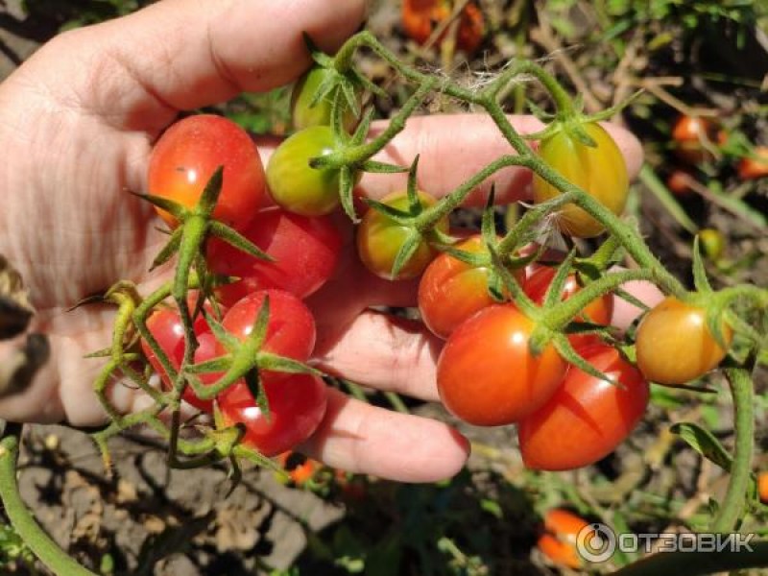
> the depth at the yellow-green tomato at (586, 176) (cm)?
Along the camera's viewing axis, the yellow-green tomato at (586, 176) is 27.3 centimetres out.
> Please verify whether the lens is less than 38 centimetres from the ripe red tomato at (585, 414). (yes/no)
yes
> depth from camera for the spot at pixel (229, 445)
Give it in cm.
The spot at pixel (229, 445) appears at a camera distance of 26.4 centimetres.
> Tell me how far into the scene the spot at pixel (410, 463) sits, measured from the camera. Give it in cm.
The camera sees the spot at pixel (410, 463) at a depth of 31.5 centimetres.
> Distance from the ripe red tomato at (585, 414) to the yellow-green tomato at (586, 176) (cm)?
The distance from the yellow-green tomato at (586, 176) to the ripe red tomato at (585, 414) is 5.4 centimetres.
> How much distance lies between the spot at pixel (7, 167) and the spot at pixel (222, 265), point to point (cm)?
Measured in 3D, the distance from the spot at pixel (7, 167) to the spot at pixel (222, 265) is 6.0 centimetres.
